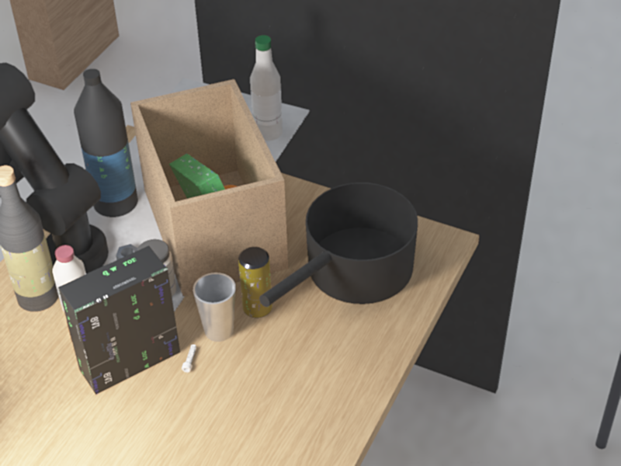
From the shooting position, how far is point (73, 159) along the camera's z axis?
3.655 metres

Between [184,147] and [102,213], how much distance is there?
0.664 feet

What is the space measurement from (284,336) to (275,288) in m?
0.142

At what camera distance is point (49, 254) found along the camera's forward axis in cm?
199.5

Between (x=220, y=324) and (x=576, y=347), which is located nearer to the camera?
(x=220, y=324)

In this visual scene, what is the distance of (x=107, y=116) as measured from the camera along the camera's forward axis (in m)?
2.039

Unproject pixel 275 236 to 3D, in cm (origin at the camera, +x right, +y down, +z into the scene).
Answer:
(-6.3, 0.6, 202.7)

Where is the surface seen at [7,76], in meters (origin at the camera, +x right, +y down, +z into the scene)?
(-0.511, -0.264, 1.920)

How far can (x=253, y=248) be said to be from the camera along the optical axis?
6.399ft

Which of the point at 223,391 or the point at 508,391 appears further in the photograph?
the point at 508,391

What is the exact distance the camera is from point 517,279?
128.10 inches

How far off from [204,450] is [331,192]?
0.538 metres

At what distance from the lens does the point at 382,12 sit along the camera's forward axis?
2.321 metres

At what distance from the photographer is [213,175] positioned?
2.008m

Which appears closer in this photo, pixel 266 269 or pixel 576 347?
pixel 266 269

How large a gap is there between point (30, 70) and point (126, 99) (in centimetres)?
35.5

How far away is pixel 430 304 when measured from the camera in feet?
6.666
